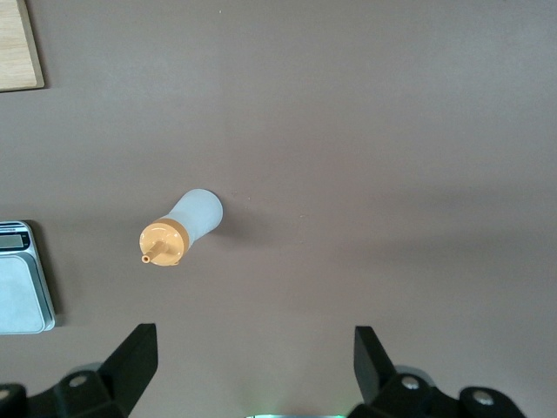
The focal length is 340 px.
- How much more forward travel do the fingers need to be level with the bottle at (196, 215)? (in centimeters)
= 29.1
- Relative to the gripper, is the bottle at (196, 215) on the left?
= Yes.
